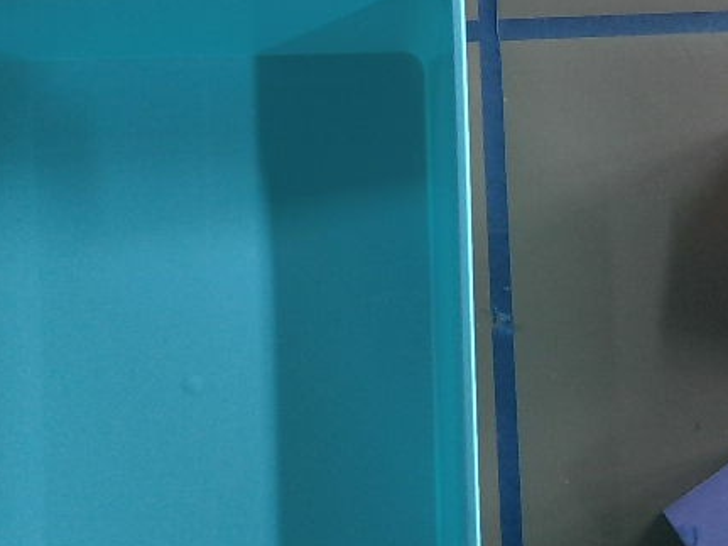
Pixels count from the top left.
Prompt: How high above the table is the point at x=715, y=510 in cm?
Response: It's 2.4 centimetres up.

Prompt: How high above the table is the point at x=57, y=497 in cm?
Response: It's 0.0 centimetres up.

